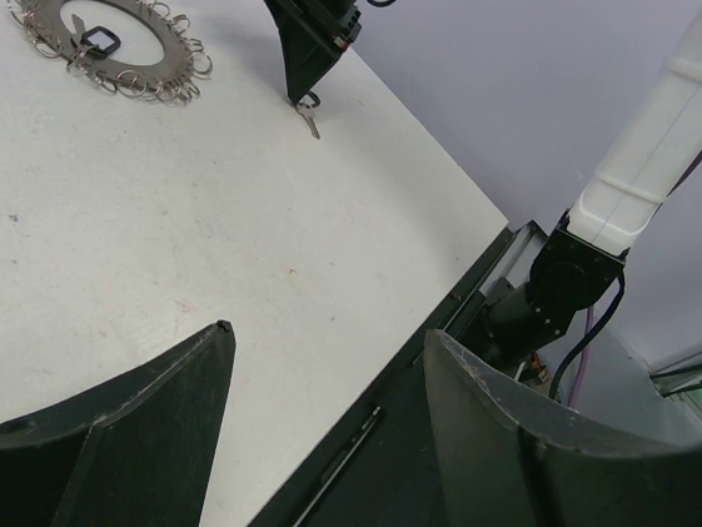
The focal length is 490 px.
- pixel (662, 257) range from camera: 677 millimeters
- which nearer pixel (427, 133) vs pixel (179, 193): pixel (179, 193)
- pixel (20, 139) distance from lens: 315 millimeters
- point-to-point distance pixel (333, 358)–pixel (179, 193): 170 millimeters
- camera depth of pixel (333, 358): 367 millimeters
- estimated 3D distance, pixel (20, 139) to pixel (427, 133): 533 millimeters
